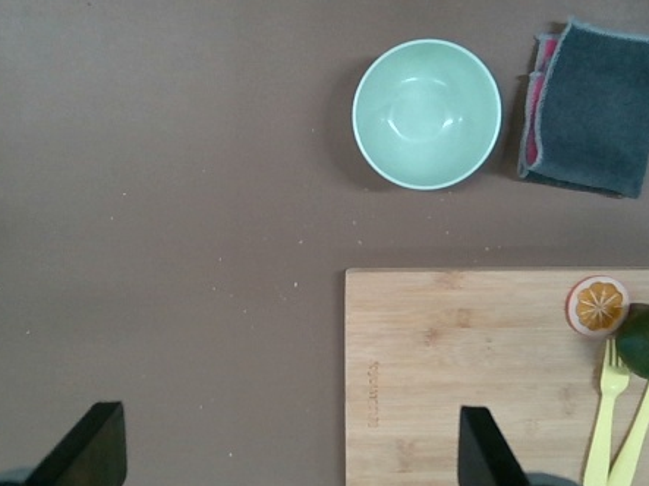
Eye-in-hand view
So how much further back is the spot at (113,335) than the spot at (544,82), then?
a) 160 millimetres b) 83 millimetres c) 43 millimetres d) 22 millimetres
b)

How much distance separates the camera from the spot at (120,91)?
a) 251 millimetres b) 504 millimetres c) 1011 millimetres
b)

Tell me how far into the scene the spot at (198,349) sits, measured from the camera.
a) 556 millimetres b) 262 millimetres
a)

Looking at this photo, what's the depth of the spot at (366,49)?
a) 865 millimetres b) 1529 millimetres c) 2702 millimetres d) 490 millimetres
d)

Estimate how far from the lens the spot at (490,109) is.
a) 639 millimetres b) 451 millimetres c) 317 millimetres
b)

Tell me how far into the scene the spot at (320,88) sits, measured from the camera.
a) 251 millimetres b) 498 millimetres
b)

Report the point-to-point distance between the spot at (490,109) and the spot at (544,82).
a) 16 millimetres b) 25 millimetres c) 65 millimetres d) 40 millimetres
c)

